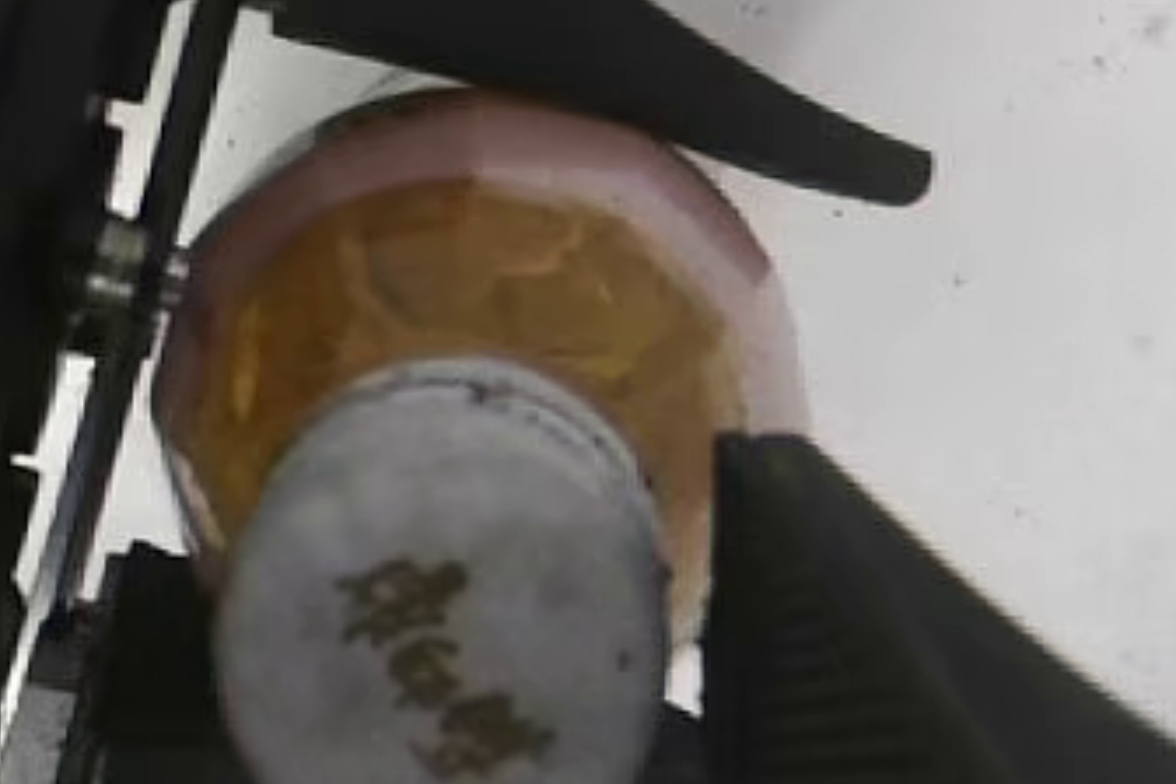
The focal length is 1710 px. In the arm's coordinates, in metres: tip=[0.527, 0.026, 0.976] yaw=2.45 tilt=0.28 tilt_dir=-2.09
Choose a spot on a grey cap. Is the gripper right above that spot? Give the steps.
Grey cap: pixel (446, 596)
Where the gripper would land: (362, 575)
Gap right in the image ≈ 0.006 m
Gap up in the image ≈ 0.001 m
Image right, in the arm's axes = (cos(yaw), sin(yaw)) = (cos(2.45), sin(2.45)) = (-0.770, 0.638)
Image up, in the arm's axes = (-sin(yaw), cos(yaw)) = (-0.638, -0.770)
Move = gap right × image right + gap up × image up = 0.006 × (-0.770, 0.638) + 0.001 × (-0.638, -0.770) = (-0.005, 0.003) m
New position = tip + move = (0.527, 0.026) + (-0.005, 0.003) = (0.522, 0.029) m
Distance to move = √((-0.005)² + 0.003²) = 0.006 m
Lined up (within 0.02 m)? 0.006 < 0.02, so yes
